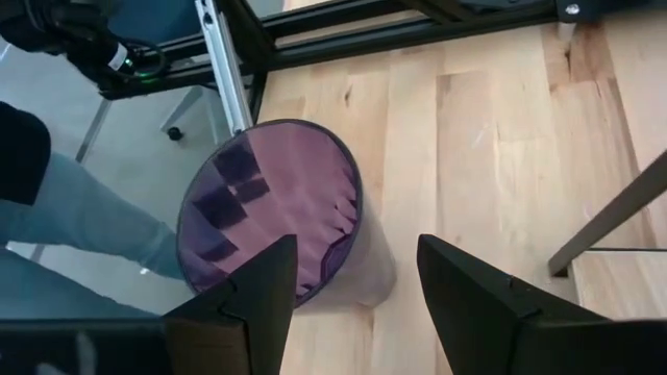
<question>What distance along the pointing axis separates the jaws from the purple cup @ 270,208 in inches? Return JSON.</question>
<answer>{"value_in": 2.4}</answer>
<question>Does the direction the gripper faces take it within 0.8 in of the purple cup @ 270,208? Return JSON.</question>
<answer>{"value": false}</answer>
